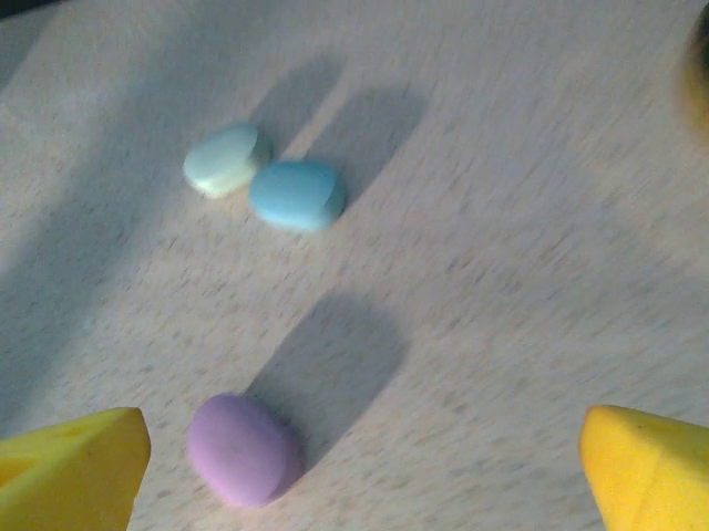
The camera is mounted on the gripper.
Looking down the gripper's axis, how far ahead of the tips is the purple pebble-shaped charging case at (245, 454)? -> I'd say 73 millimeters.
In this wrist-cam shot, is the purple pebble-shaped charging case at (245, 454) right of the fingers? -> No
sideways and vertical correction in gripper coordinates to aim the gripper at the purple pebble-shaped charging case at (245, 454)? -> The gripper should go 53 millimeters left and 93 millimeters down.
